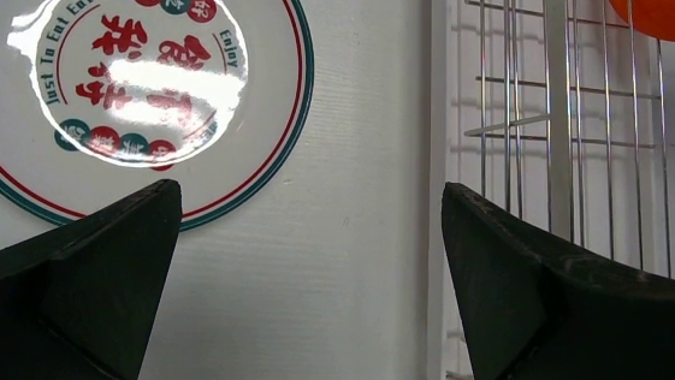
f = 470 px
**do i go right to grab the white plate near (131, 63)? Return JSON.**
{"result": false}

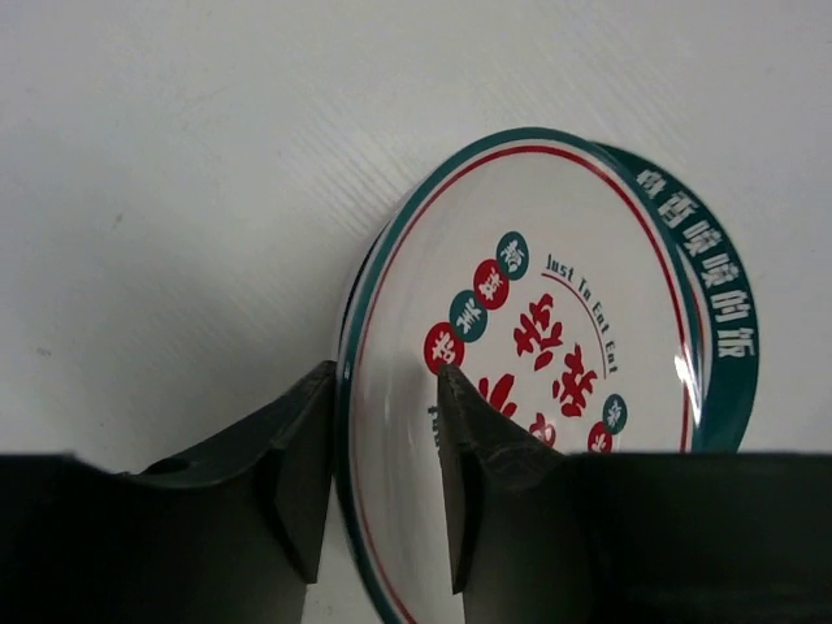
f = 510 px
**do i go right to grab the teal plate near (728, 325)? Return JSON.**
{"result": true}

